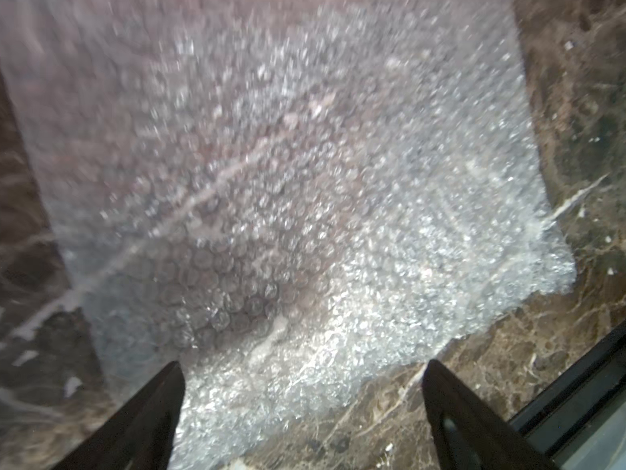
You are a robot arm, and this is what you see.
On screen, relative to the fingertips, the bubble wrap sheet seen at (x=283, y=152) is higher.
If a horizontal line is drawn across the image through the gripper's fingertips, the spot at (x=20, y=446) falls below it.
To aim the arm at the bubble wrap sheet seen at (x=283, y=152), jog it 0.4 inches left and 2.0 inches up.
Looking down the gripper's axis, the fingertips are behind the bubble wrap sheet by 3.7 inches.
